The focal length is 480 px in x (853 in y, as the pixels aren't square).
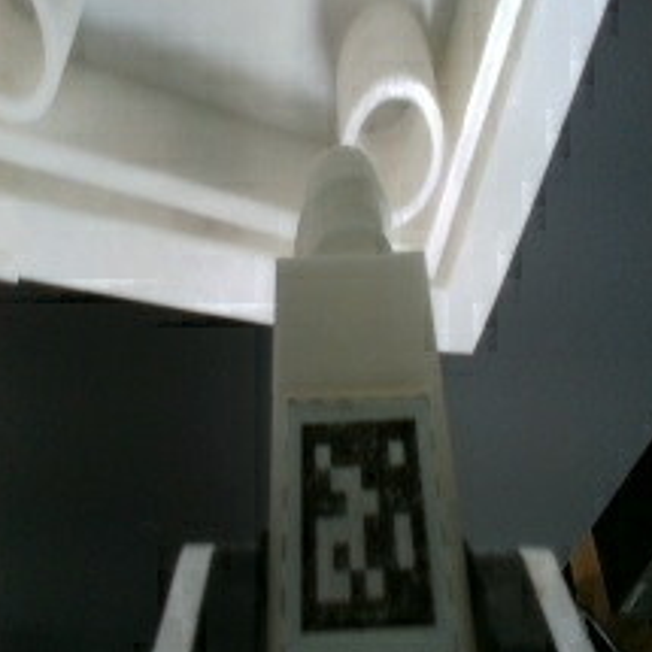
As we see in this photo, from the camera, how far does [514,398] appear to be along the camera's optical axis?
0.869ft

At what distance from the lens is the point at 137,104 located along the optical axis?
0.167 m

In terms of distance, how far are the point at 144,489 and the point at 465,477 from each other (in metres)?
0.197

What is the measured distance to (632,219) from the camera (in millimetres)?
211

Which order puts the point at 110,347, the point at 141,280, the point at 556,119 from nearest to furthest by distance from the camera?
the point at 556,119, the point at 141,280, the point at 110,347

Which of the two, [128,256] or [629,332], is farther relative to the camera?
[629,332]

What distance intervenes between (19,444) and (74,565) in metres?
0.085

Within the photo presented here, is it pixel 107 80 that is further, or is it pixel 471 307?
pixel 471 307

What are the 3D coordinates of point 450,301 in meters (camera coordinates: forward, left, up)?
(0.190, -0.049, 0.005)

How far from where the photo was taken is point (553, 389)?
0.262 m

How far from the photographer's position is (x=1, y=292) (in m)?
0.216

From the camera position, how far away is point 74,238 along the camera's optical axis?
0.168 metres

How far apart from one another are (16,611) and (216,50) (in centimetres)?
32.4

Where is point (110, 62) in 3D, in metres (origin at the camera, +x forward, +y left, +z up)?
(0.165, 0.074, 0.051)

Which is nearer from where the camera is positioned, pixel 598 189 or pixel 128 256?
pixel 128 256

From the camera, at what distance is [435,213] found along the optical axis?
0.175 meters

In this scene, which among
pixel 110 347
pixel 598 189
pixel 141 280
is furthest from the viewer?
pixel 110 347

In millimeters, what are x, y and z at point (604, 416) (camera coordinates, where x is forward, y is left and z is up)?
(276, -161, -30)

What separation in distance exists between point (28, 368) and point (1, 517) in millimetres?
98

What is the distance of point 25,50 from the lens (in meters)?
0.150

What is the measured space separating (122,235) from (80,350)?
0.281ft

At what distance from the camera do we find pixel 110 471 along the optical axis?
0.927 feet

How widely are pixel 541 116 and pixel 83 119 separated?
0.491 feet
